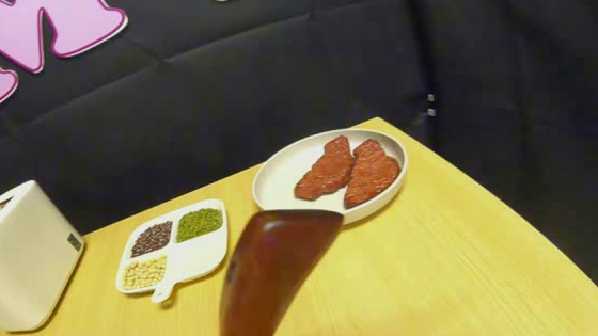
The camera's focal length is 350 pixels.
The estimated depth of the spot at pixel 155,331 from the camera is 283 millimeters.
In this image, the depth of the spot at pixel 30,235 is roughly 357 millimeters.
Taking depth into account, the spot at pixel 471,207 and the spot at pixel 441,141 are 552 millimeters apart.
